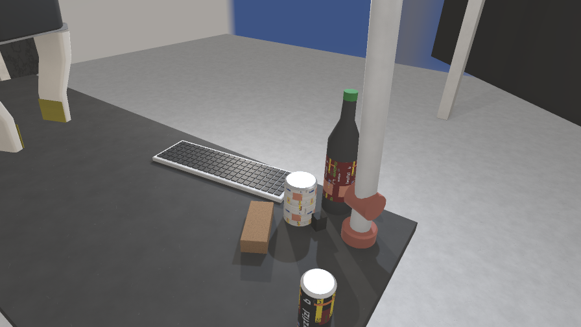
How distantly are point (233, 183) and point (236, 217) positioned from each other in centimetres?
12.3

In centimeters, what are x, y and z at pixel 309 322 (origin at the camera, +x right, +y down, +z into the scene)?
(2.8, 23.5, 50.0)

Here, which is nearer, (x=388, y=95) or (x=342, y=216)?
(x=388, y=95)

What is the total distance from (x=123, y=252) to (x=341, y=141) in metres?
0.513

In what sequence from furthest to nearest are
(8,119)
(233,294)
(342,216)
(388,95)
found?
(342,216) > (233,294) > (388,95) > (8,119)

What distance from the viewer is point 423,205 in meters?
2.026

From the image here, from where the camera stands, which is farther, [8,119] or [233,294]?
[233,294]

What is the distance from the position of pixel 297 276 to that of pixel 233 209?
0.251 m

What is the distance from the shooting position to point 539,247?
69.08 inches

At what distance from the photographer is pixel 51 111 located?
34.8cm

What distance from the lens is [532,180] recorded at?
2.317 metres

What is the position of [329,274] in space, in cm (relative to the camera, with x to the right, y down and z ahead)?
(5.7, 16.4, 50.0)

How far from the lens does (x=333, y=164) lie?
0.763 meters

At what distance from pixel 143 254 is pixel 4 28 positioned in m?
0.540

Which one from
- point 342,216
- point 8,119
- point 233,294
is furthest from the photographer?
point 342,216

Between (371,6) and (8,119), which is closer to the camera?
(8,119)

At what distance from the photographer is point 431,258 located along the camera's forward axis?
166.3 centimetres

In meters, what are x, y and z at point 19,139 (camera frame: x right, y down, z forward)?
(-0.238, -0.021, 0.297)

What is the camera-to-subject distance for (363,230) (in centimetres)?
72.3

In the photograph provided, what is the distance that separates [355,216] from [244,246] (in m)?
0.242

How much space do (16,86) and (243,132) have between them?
1.537 m

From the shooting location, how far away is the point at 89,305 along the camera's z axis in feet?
1.945

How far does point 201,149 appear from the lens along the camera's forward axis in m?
1.055
